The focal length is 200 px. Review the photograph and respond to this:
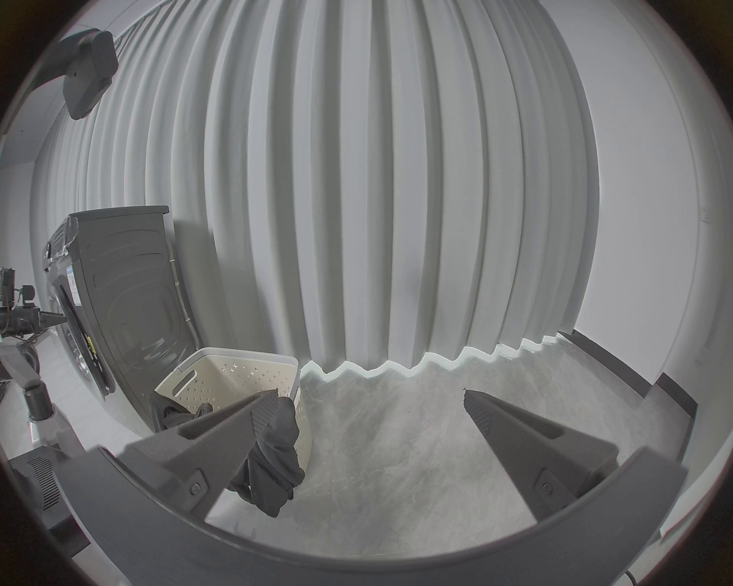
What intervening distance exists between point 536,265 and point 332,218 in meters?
1.023

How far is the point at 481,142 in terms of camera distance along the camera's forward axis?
0.616 meters

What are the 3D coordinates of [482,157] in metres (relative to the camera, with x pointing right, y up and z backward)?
(0.467, 0.549, -0.637)

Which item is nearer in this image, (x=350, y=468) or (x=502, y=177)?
(x=350, y=468)

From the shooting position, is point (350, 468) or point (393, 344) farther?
point (393, 344)

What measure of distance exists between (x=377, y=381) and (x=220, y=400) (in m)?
0.668

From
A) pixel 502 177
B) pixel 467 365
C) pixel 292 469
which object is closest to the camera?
pixel 292 469

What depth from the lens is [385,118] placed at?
612mm

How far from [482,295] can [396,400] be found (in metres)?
0.652

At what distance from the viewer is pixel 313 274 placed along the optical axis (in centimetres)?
76.9

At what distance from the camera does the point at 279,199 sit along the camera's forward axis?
0.683 metres

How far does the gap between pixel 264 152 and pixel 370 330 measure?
0.839m

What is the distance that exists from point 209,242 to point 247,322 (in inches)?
16.30

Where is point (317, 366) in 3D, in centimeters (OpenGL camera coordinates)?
(-25.1, -37.9, -96.6)

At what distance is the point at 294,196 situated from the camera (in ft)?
2.370

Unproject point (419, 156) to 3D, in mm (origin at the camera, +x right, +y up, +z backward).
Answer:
(198, 511, -645)

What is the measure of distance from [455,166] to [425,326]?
2.367 ft

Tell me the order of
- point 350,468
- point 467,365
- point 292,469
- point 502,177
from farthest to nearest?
point 467,365 > point 502,177 > point 350,468 > point 292,469

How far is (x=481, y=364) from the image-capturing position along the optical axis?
3.126 feet

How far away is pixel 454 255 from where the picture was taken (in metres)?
0.825

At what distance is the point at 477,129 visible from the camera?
0.602 meters

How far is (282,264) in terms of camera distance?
2.491ft

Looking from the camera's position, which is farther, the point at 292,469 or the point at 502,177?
the point at 502,177
